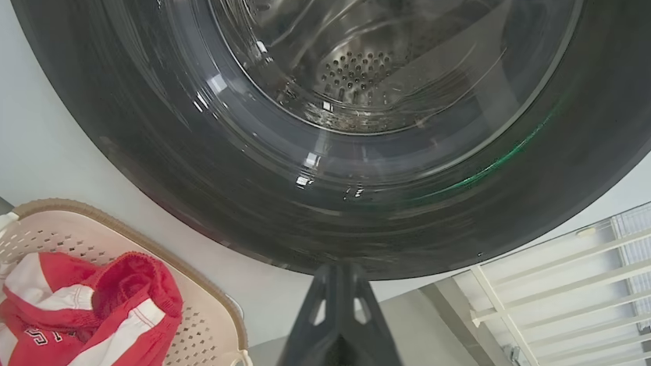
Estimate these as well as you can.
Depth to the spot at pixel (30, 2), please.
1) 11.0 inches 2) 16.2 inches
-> 1
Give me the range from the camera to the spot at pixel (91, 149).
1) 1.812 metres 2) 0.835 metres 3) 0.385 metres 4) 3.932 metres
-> 3
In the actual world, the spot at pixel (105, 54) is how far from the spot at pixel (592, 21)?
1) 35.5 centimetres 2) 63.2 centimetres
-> 1
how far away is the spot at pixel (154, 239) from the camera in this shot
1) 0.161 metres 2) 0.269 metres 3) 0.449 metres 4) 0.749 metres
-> 3
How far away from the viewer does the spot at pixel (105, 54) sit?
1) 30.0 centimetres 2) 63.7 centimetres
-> 1
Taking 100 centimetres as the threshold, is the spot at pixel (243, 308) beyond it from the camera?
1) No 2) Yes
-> 1
